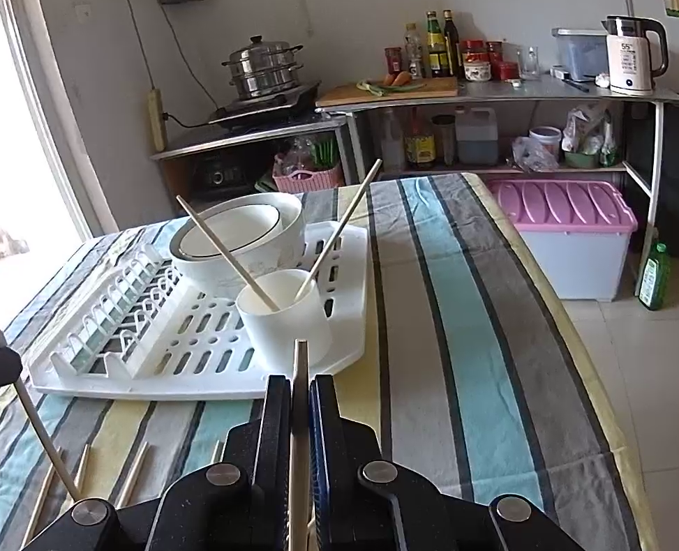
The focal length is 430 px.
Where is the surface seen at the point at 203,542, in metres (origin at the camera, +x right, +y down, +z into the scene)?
(-0.021, 0.044, 0.058)

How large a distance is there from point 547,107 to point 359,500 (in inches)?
69.11

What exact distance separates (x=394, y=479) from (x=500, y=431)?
232 millimetres

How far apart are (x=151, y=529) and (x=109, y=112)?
4.914 feet

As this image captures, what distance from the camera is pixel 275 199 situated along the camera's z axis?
1.641 ft

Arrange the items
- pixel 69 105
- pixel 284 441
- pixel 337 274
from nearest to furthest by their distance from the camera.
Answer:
pixel 284 441
pixel 337 274
pixel 69 105

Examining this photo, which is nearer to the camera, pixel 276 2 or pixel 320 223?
pixel 320 223

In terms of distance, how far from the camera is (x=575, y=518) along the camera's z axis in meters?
0.20

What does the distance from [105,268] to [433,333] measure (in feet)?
1.74

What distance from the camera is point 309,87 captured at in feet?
4.62

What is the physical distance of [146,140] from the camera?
139.1 centimetres

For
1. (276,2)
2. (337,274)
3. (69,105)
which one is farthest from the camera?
(276,2)

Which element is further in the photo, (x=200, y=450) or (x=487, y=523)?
(x=200, y=450)

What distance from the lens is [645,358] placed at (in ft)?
3.53

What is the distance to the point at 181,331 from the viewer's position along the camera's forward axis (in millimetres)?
435

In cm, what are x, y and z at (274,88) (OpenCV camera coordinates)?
(-21.4, -65.3, 138.4)

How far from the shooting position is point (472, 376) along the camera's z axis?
1.060 feet

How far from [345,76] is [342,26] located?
0.679 feet

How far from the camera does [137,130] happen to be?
134.7 centimetres

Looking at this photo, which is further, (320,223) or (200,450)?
(320,223)

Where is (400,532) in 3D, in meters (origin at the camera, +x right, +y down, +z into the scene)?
(0.011, 0.043, 0.063)

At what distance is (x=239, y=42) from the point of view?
5.210 feet

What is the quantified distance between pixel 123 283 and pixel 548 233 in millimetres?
1191
